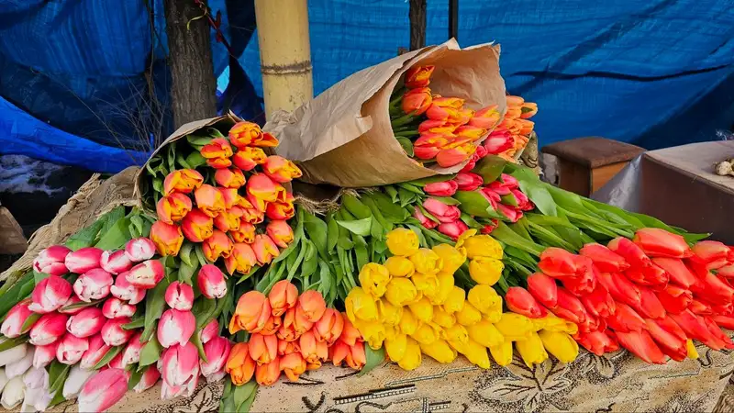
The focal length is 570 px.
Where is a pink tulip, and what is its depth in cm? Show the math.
Position in the image: (180, 363)
Edge pixels: (168, 384), (192, 344)
Apparent size = sqrt((192 - 168)^2 + (384 - 344)^2) = 47 px
True size: about 5.8 cm
Distance = focal length * true size / apparent size = 570 * 5.8 / 47 = 70.3 cm
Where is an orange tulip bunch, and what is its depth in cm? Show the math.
Position in the image: (227, 199)
Edge pixels: (174, 254), (277, 140)
Apparent size = sqrt((277 - 174)^2 + (254 - 140)^2) = 154 px
True size: about 21.0 cm
Distance = focal length * true size / apparent size = 570 * 21.0 / 154 = 77.7 cm
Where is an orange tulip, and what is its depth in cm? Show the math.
Position in the image: (250, 313)
Edge pixels: (233, 333), (264, 295)
Apparent size = sqrt((264 - 233)^2 + (333 - 295)^2) = 49 px
True size: about 6.5 cm
Distance = focal length * true size / apparent size = 570 * 6.5 / 49 = 75.6 cm
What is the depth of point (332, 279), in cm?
84.6
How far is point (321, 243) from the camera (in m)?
0.872
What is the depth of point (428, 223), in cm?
89.3
